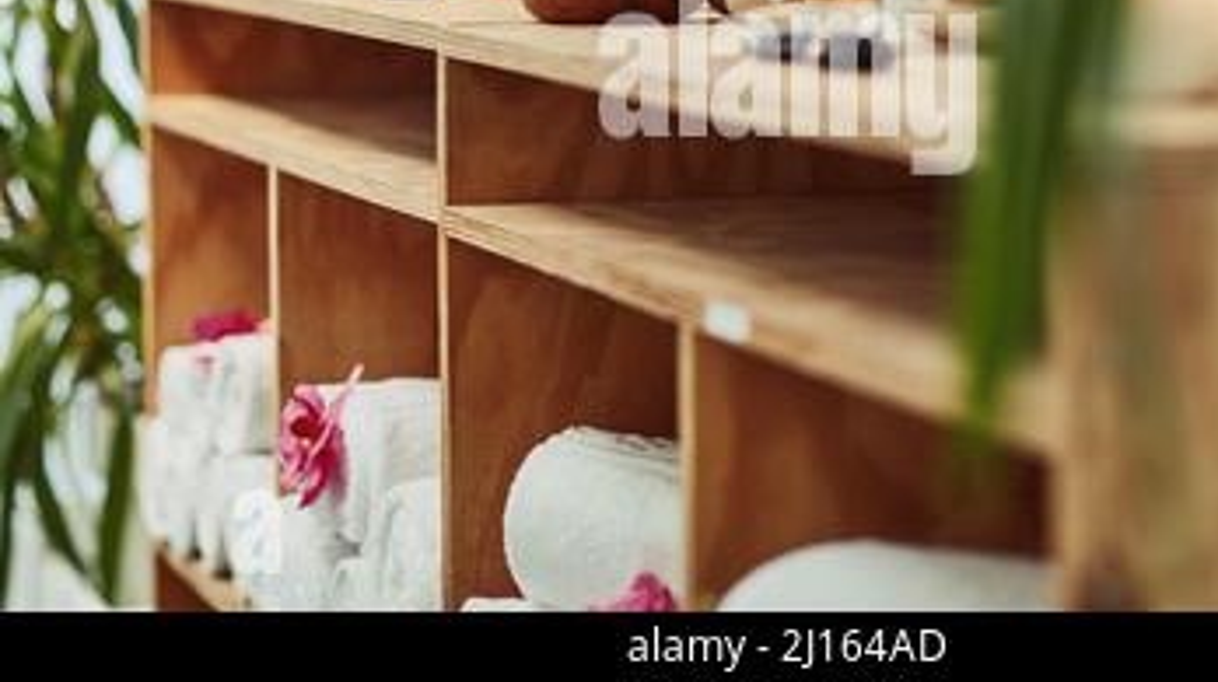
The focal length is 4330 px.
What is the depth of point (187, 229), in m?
3.557
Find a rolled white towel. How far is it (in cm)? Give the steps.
Pixel: (890, 582)
Edge pixels: (722, 599), (1048, 578)
Apparent size = √((1048 - 722)² + (599 - 578)²) = 327 px
True size ≈ 16.6 cm
Depth = focal length · true size / apparent size = 4330 · 16.6 / 327 = 219.8 cm
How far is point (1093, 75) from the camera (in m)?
1.712
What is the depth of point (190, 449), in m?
3.402
